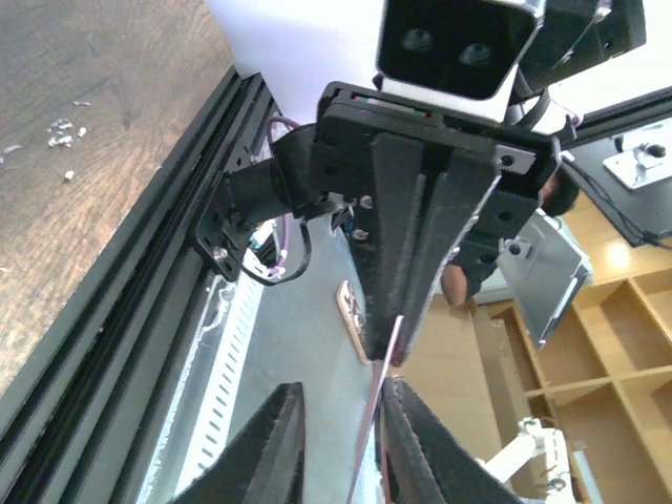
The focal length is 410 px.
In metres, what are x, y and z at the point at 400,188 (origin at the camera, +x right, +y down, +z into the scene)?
(0.021, -0.024, 0.147)

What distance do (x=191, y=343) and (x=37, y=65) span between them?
0.739ft

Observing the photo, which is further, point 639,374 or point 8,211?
point 639,374

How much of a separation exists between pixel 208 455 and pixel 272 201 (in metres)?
0.238

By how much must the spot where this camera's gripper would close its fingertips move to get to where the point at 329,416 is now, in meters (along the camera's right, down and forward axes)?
(-0.015, 0.179, 0.451)

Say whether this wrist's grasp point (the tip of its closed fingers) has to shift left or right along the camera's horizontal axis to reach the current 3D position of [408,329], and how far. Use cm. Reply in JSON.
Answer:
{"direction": "right", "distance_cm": 2.2}

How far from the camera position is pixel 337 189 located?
19.3 cm

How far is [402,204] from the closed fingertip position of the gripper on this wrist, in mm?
76

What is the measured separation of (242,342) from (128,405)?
0.145 metres

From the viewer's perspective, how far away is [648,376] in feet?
9.159

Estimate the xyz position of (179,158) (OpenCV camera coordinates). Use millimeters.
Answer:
(-158, -96, 401)

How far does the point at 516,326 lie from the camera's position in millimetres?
3485

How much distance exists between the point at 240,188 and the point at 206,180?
0.036 metres

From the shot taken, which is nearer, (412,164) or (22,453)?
(412,164)

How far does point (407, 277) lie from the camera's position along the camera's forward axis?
0.455 ft

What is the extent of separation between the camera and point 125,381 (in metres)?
0.268

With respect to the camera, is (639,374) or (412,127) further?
(639,374)

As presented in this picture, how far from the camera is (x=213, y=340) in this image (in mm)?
363

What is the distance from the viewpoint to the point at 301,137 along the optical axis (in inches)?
15.03

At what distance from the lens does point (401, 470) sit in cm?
6.8

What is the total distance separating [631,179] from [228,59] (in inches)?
27.47

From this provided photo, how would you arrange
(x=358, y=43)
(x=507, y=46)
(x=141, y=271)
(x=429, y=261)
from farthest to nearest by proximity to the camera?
(x=358, y=43) → (x=141, y=271) → (x=429, y=261) → (x=507, y=46)

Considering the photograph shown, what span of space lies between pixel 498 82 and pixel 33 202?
0.862 feet

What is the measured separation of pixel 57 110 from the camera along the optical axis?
0.917 ft

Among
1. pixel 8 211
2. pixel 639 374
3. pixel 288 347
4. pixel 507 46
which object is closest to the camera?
pixel 507 46

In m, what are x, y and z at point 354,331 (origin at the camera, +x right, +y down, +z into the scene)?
(0.025, 0.133, 0.726)

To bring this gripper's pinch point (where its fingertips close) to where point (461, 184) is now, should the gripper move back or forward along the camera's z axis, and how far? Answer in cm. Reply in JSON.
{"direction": "forward", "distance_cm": 5.4}
